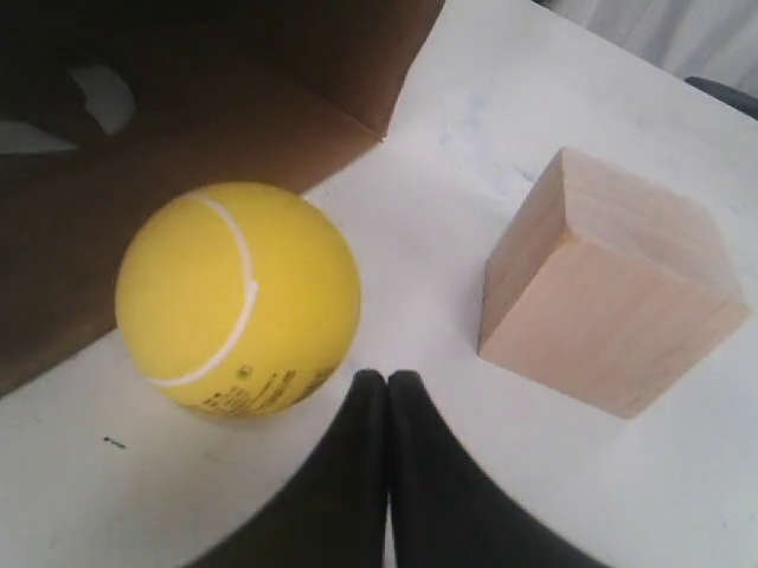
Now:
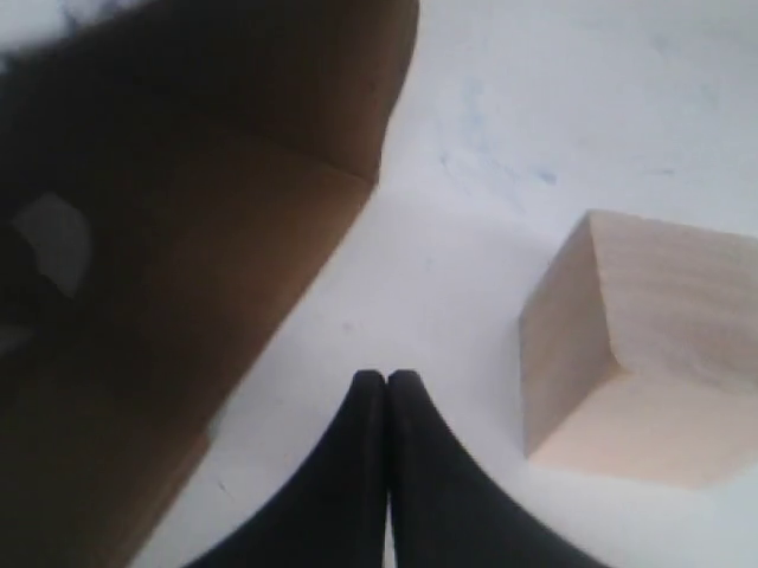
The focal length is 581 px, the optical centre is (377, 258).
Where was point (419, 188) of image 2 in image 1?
[418, 154]
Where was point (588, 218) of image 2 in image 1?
[560, 151]
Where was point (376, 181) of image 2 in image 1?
[383, 135]
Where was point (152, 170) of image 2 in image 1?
[189, 77]
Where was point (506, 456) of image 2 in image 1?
[458, 346]
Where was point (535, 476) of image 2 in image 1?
[481, 366]
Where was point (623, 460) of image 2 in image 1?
[560, 356]
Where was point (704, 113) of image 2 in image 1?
[672, 170]
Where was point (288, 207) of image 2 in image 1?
[302, 131]
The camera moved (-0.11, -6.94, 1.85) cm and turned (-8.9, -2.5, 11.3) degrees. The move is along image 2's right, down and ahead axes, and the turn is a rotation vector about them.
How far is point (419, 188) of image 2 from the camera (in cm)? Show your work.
In image 1: (418, 154)
Lens distortion: small
With the camera's turn undone = (418, 154) rotated by (8.9, 2.5, -11.3) degrees = (414, 48)
Shift in y = 48 - 188 = -140 px
Pixels from centre = 48 - 258 = -210 px
Depth = (focal length * move down - pixels from centre * move ahead) / shift = (581 * (-6.94) - (-210) * 1.85) / (-140) = (-4032.14 - (-388.5)) / (-140) = -3643.64 / (-140) = 26.0 cm
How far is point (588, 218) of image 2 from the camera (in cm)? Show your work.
In image 1: (560, 151)
Lens distortion: small
With the camera's turn undone = (560, 151) rotated by (8.9, 2.5, -11.3) degrees = (562, 13)
Shift in y = 13 - 218 = -205 px
Pixels from centre = 13 - 258 = -245 px
Depth = (focal length * move down - pixels from centre * move ahead) / shift = (581 * (-6.94) - (-245) * 1.85) / (-205) = (-4032.14 - (-453.25)) / (-205) = -3578.89 / (-205) = 17.5 cm
